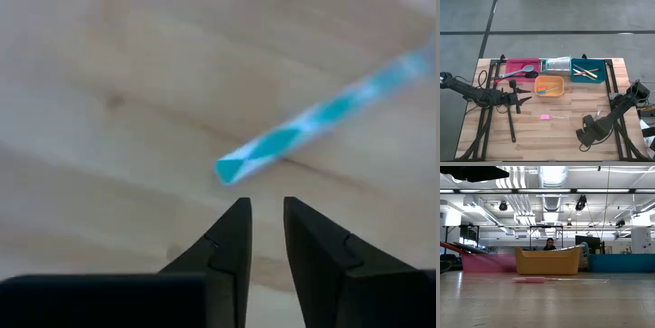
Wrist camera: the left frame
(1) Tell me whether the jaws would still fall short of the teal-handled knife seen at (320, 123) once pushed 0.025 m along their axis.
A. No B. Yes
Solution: B. Yes
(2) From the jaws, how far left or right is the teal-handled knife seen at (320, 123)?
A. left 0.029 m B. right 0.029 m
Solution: B. right 0.029 m
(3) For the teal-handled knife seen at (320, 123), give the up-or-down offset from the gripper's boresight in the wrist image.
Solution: Up 0.019 m
